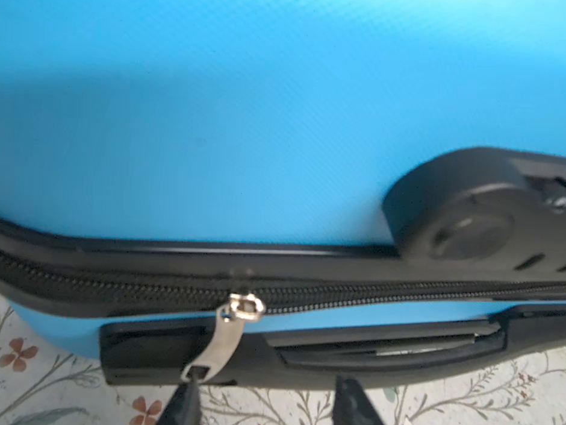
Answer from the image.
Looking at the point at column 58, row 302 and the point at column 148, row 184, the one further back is the point at column 58, row 302.
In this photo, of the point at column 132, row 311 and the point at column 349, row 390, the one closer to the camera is the point at column 349, row 390.
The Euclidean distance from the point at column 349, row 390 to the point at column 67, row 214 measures 0.071m.
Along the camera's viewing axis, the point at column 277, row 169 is 0.086m out.
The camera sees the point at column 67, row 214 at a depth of 0.088m.
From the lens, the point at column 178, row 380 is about 0.140m away.
